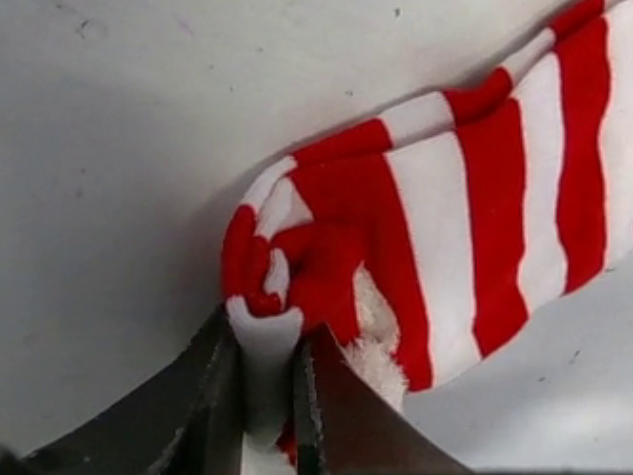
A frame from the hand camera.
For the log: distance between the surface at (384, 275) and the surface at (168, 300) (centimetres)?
4.3 cm
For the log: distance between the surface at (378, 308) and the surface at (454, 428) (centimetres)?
9.9 cm
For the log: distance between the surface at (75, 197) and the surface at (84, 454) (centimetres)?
5.6 cm
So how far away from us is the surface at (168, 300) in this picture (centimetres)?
14.3 cm
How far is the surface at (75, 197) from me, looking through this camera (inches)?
4.8 in
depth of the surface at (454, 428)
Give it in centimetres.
23.7 cm
